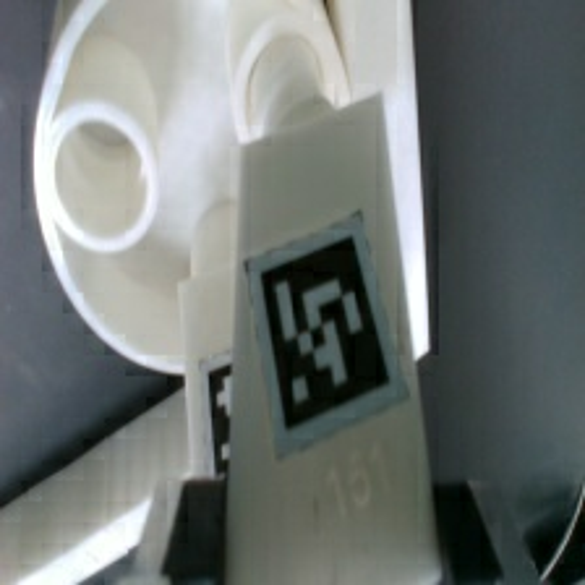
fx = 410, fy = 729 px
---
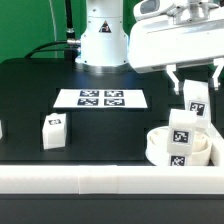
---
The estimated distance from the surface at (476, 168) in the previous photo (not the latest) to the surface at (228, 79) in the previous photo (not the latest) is 12.6 centimetres.
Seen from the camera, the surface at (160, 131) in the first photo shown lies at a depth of 14.7 centimetres.
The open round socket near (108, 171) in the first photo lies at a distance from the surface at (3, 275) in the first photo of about 6.3 centimetres.
